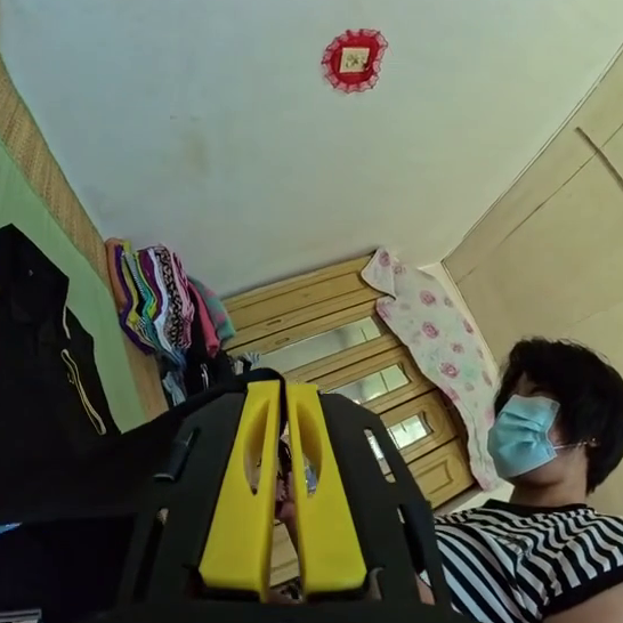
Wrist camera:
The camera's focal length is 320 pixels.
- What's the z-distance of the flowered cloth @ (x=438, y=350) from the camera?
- 2.206 metres.
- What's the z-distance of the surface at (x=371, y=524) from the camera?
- 0.064 metres.
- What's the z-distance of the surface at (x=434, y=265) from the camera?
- 3.565 metres.
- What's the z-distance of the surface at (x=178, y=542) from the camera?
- 0.054 metres.
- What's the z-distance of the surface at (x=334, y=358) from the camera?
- 2.130 metres.
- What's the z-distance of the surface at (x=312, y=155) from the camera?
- 1.430 metres.
